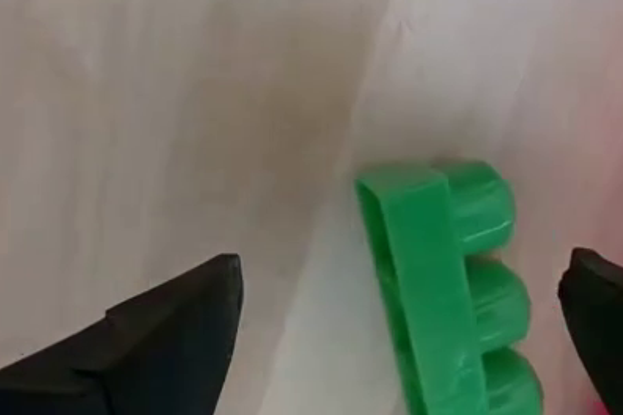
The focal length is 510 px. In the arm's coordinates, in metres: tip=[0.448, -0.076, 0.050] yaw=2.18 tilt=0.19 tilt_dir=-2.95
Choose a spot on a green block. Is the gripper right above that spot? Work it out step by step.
Green block: pixel (453, 302)
Spot straight below the gripper: (389, 247)
Gap right in the image ≈ 0.016 m
Gap up in the image ≈ -0.015 m
Image right, in the arm's axes = (cos(yaw), sin(yaw)) = (cos(2.18), sin(2.18)) = (-0.572, 0.820)
Image up, in the arm's axes = (-sin(yaw), cos(yaw)) = (-0.820, -0.572)
Move = gap right * image right + gap up * image up = 0.016 * (-0.572, 0.820) + (-0.015) * (-0.820, -0.572) = (0.003, 0.022) m
New position = tip + move = (0.448, -0.076) + (0.003, 0.022) = (0.451, -0.054) m
Length of the move = sqrt(0.003^2 + 0.022^2) = 0.022 m
Lined up (within 0.02 m)? 0.022 >= 0.02, so no
